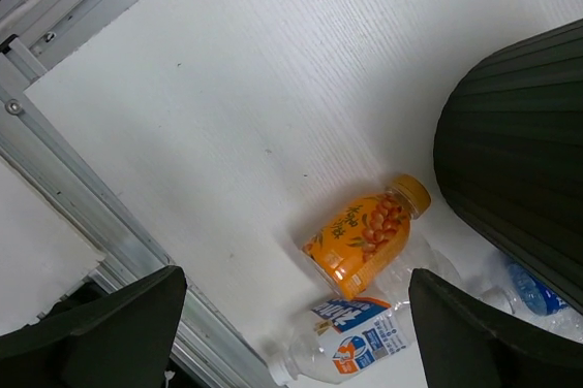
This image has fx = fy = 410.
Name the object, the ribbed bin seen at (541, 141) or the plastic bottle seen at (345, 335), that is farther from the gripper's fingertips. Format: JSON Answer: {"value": "plastic bottle"}
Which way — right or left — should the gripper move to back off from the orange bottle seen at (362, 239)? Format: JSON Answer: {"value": "left"}
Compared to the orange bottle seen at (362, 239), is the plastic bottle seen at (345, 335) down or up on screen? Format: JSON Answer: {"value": "down"}
